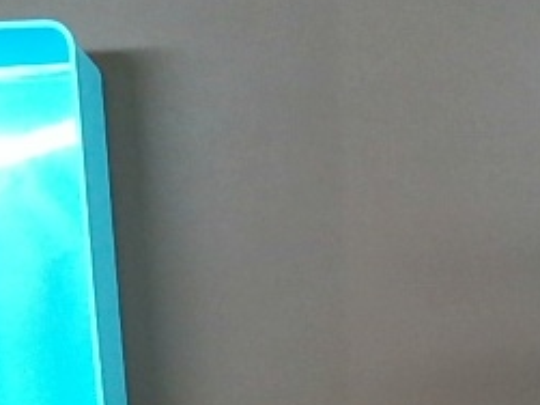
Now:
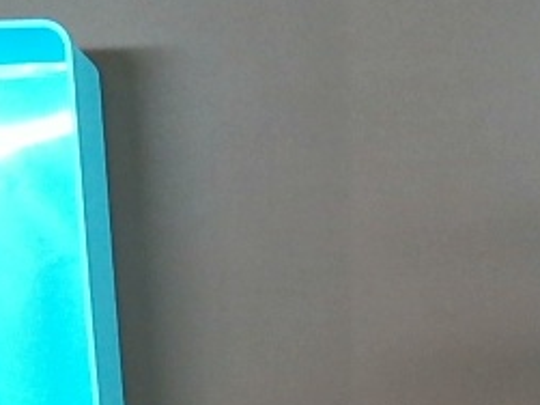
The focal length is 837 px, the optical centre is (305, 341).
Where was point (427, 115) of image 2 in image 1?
[416, 112]
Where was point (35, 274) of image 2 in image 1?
[40, 269]
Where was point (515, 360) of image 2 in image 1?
[505, 349]
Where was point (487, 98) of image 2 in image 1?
[474, 94]
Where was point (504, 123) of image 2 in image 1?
[491, 119]
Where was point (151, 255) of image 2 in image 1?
[152, 249]
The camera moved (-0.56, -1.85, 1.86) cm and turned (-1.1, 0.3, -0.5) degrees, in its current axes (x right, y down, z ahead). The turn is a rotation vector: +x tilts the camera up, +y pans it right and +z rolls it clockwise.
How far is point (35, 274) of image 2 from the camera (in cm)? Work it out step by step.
Same point in image 1: (40, 269)
Lens distortion: small
With the camera's turn undone = (40, 269) rotated by (1.1, -0.3, 0.5) degrees = (35, 250)
Shift in y = 250 − 274 = -24 px
Pixels from centre = 250 − 341 = -91 px
Depth = (focal length × move down − pixels from centre × move ahead) ÷ shift = (837 × (-1.85) − (-91) × 1.86) ÷ (-24) = (-1548.45 − (-169.26)) ÷ (-24) = -1379.19 ÷ (-24) = 57.5 cm
